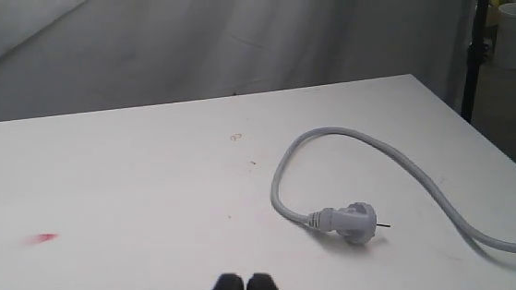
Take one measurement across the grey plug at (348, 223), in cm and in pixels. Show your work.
Actual size ≈ 5.9 cm
Opposite edges: (308, 223), (376, 223)
Apparent size = 376 - 308 = 68 px
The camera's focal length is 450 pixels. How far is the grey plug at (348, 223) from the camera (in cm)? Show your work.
Depth = focal length · actual size / apparent size = 450 · 5.9 / 68 = 39.0 cm
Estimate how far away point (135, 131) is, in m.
0.60
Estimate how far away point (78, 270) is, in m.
0.39
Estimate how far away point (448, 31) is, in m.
0.96
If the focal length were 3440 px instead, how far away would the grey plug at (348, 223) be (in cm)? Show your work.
Depth = focal length · actual size / apparent size = 3440 · 5.9 / 68 = 298.5 cm
